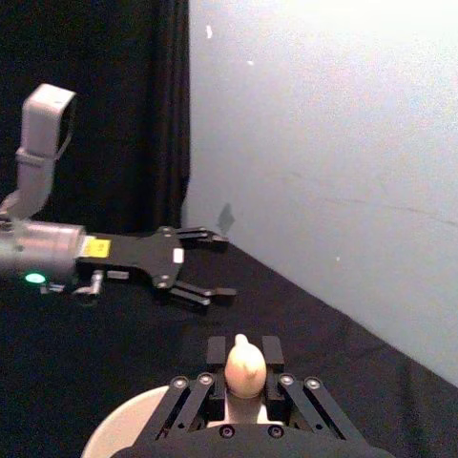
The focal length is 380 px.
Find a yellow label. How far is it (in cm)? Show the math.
Location: (97, 247)
Edges: (85, 248), (109, 248)
Apparent span = 109 - 85 = 24 px
Physical span ≈ 2.2 cm
Distance from the camera = focal length * physical span / apparent span = 380 * 2.2 / 24 = 34.8 cm
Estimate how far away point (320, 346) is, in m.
0.473
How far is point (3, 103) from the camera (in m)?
0.803
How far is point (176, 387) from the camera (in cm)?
12.8
